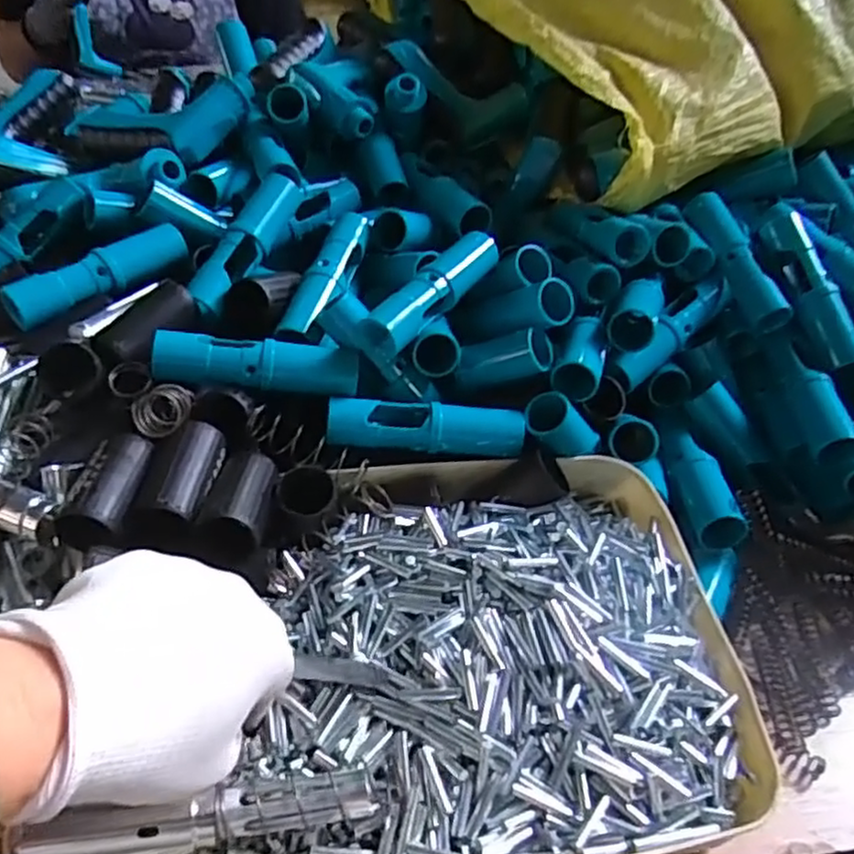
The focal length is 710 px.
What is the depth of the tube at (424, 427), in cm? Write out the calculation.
Edges: (326, 423), (525, 433)
Physical span ≈ 12.2 cm
Apparent span = √((525 − 326)² + (433 − 423)²) = 199 px
Depth = focal length × physical span / apparent span = 710 × 12.2 / 199 = 43.5 cm
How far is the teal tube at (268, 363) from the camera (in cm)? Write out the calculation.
Edges: (151, 355), (359, 374)
Physical span ≈ 12.5 cm
Apparent span = √((359 − 151)² + (374 − 355)²) = 209 px
Depth = focal length × physical span / apparent span = 710 × 12.5 / 209 = 42.5 cm
